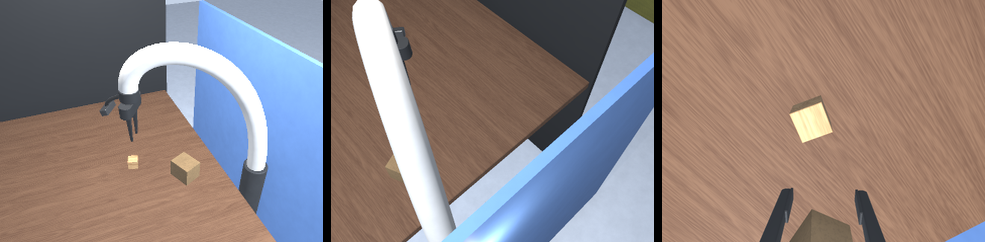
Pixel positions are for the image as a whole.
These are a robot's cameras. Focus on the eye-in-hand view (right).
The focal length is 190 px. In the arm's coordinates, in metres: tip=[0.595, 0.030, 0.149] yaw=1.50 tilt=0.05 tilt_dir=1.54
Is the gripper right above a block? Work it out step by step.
Block: pixel (811, 119)
Where the gripper would land: (820, 132)
Error right in the picture ≈ -0.011 m
Error up in the picture ≈ 0.016 m
Picture right, in the arm's axes = (cos(yaw), sin(yaw)) = (cos(1.50), sin(1.50)) = (0.071, 0.997)
Picture up, in the arm's axes = (-sin(yaw), cos(yaw)) = (-0.997, 0.071)
Move = error right × picture right + error up × picture up = -0.011 × (0.071, 0.997) + 0.016 × (-0.997, 0.071) = (-0.017, -0.010) m
New position = tip + move = (0.595, 0.030) + (-0.017, -0.010) = (0.578, 0.020) m
Distance to move = √((-0.017)² + (-0.010)²) = 0.01972 m
Lined up (within 0.02 m)? 0.01972 < 0.02, so yes
